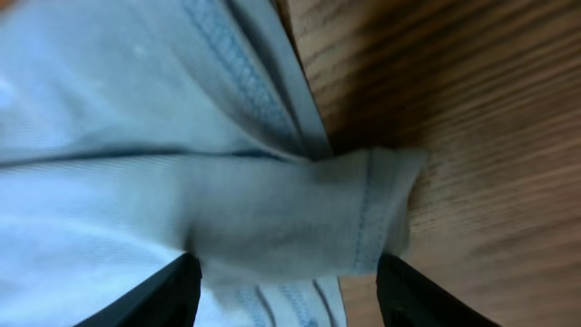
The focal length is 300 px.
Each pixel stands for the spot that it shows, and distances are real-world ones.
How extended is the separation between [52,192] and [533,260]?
0.169 metres

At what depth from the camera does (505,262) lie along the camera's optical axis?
4.01 inches

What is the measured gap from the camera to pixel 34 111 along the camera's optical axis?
0.091m

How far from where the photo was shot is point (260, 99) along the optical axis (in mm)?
85

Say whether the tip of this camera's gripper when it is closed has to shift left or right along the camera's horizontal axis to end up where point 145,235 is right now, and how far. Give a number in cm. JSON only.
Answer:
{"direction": "left", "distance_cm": 5.1}

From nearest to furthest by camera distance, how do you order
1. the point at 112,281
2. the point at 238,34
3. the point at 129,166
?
1. the point at 238,34
2. the point at 129,166
3. the point at 112,281

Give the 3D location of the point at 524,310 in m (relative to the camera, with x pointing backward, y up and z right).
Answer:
(-0.111, -0.056, 0.090)

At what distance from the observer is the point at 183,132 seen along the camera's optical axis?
0.091m

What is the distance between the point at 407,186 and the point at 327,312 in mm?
70

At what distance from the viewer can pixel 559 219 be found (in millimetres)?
91

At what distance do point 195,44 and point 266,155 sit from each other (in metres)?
0.037

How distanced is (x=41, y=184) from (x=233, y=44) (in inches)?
3.36

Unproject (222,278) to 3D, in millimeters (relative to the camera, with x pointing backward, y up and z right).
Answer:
(-112, -44, -25)

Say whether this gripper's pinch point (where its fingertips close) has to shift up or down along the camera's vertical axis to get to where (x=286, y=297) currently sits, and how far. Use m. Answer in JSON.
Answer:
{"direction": "down", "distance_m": 0.022}

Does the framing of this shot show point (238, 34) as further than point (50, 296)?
No

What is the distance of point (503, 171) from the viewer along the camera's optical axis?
0.087m

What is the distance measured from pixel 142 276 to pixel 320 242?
75 millimetres

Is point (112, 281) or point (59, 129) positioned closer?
point (59, 129)

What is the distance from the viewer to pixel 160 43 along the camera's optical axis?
0.080 metres

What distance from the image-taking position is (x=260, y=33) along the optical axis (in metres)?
0.078

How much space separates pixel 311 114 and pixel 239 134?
2.3 centimetres

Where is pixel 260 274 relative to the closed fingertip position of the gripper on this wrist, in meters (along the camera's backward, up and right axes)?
(-0.015, -0.007, -0.010)

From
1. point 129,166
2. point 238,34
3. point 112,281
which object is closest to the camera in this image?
point 238,34

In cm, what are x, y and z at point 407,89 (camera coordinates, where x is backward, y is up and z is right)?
(-8.1, 2.0, 3.3)

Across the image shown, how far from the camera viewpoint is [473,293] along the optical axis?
0.365 feet

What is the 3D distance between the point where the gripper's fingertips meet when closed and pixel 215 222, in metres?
0.030

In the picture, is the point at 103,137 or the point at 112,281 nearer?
the point at 103,137
